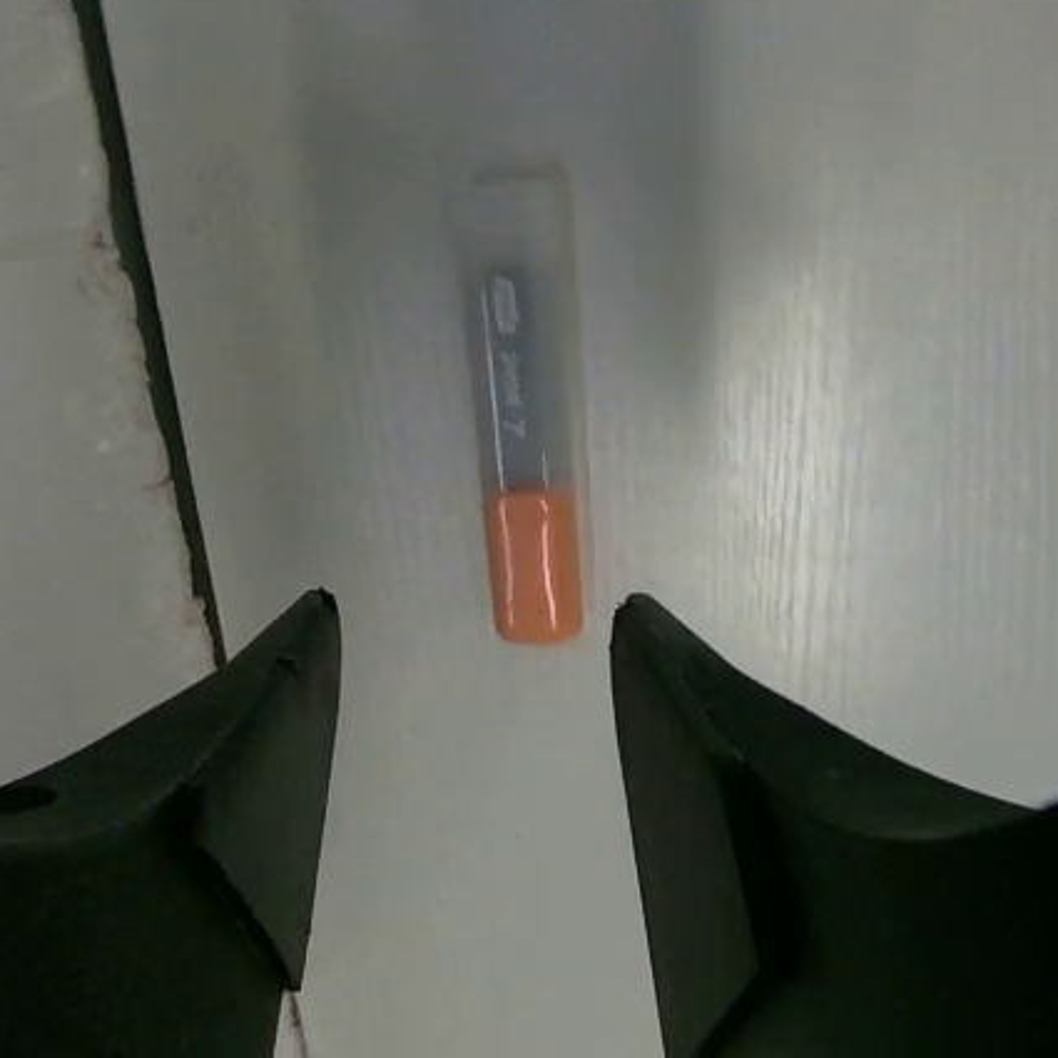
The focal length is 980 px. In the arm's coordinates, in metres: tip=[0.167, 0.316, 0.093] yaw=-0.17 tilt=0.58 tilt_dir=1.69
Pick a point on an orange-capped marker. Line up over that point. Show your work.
Orange-capped marker: pixel (521, 449)
Going straight down, the gripper lands at: (558, 434)
Gap right in the picture ≈ -0.010 m
Gap up in the picture ≈ -0.004 m
Picture right, in the arm's axes = (cos(yaw), sin(yaw)) = (cos(-0.17), sin(-0.17)) = (0.986, -0.169)
Picture up, in the arm's axes = (-sin(yaw), cos(yaw)) = (0.169, 0.986)
Move = gap right × picture right + gap up × picture up = -0.010 × (0.986, -0.169) + (-0.004) × (0.169, 0.986) = (-0.011, -0.002) m
New position = tip + move = (0.167, 0.316) + (-0.011, -0.002) = (0.156, 0.314) m
Distance to move = √((-0.011)² + (-0.002)²) = 0.011 m
Lined up to begin with (within 0.02 m)? 0.011 < 0.02, so yes
